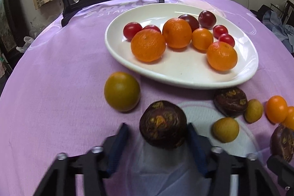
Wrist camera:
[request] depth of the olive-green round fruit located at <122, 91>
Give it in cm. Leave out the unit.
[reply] 11.2
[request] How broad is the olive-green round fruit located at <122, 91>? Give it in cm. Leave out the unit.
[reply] 3.9
